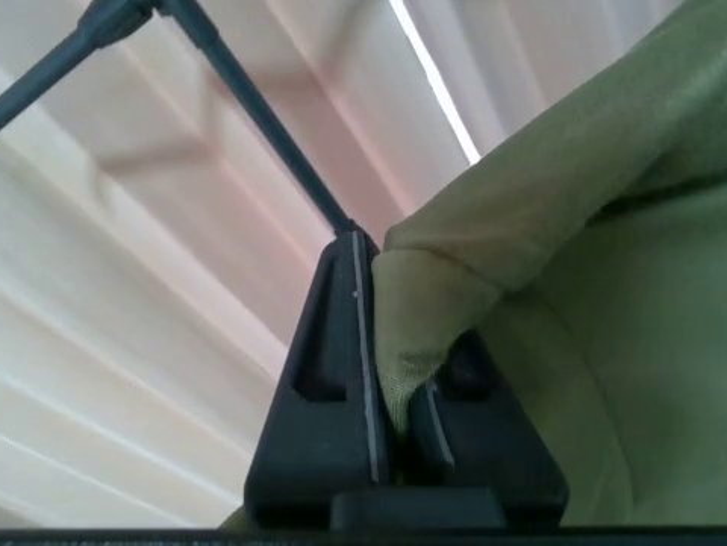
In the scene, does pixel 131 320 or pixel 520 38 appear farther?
pixel 131 320

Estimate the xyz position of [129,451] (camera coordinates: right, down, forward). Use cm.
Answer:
(-48.8, 37.1, 101.7)

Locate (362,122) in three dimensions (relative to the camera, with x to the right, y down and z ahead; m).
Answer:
(-0.002, -0.200, 0.666)

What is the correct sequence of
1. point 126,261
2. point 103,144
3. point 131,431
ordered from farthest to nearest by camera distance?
point 131,431 > point 126,261 > point 103,144

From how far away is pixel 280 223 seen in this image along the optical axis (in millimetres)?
731

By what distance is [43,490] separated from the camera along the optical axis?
110.7 centimetres

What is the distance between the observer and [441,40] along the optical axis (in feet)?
1.92

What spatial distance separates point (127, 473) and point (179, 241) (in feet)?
2.27

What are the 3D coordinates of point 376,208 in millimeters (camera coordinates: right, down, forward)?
(18, -96, 747)

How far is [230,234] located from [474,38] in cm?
40.3

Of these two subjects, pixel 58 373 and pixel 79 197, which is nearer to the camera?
pixel 79 197

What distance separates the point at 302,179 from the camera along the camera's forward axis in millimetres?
466

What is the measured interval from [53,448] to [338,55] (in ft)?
3.15

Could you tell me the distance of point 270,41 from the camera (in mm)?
585

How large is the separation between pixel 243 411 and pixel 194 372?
0.14 m

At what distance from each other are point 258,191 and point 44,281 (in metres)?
0.34

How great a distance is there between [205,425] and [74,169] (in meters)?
0.56

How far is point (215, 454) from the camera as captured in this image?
1.04 m

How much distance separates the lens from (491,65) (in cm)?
62.3

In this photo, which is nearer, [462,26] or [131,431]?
[462,26]

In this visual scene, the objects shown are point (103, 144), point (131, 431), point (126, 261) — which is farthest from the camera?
point (131, 431)

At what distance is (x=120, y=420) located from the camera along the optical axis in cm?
94.6

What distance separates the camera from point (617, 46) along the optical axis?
0.63 m
